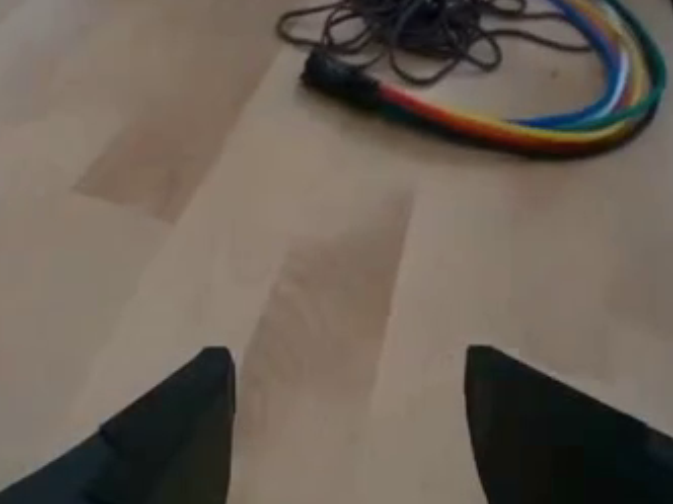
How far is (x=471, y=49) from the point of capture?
39.8 cm

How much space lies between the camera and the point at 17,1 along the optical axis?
12.80 inches

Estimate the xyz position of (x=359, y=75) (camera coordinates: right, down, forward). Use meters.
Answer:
(0.011, -0.085, 0.321)

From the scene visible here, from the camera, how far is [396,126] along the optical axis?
326 mm

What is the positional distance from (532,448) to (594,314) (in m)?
0.199

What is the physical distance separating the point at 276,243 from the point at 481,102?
0.167m

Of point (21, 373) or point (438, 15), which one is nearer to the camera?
point (21, 373)

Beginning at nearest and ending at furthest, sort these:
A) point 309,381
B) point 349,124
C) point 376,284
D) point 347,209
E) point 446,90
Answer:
point 309,381, point 376,284, point 347,209, point 349,124, point 446,90

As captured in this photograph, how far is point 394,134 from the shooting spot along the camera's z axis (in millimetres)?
321

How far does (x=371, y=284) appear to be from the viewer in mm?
250

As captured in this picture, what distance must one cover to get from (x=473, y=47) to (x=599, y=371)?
0.228 m

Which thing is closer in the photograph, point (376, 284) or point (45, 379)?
point (45, 379)

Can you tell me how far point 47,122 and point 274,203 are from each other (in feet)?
0.335

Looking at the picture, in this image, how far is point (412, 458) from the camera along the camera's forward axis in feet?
0.667

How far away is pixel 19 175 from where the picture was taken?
245 mm

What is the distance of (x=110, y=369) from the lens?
0.198m

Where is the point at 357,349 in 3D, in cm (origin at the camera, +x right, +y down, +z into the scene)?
(0.7, 3.4, 22.7)

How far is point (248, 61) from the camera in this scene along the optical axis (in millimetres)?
336

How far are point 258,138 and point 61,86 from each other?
0.091m

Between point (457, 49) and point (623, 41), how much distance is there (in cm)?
12.8

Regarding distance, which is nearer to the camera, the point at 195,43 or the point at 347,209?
the point at 347,209

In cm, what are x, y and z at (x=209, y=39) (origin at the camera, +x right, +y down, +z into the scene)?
(-6.7, -11.1, 34.1)

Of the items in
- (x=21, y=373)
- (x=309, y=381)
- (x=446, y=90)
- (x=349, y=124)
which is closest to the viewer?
(x=21, y=373)
